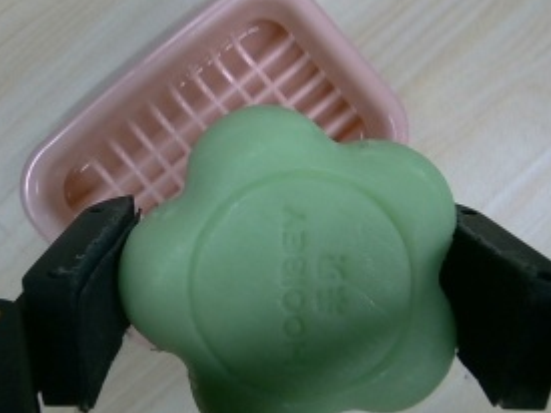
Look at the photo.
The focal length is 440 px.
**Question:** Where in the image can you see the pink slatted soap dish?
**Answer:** (173, 115)

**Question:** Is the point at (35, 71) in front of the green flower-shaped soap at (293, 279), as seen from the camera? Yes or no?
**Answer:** no

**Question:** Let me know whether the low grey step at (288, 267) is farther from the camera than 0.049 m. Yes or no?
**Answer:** not in frame

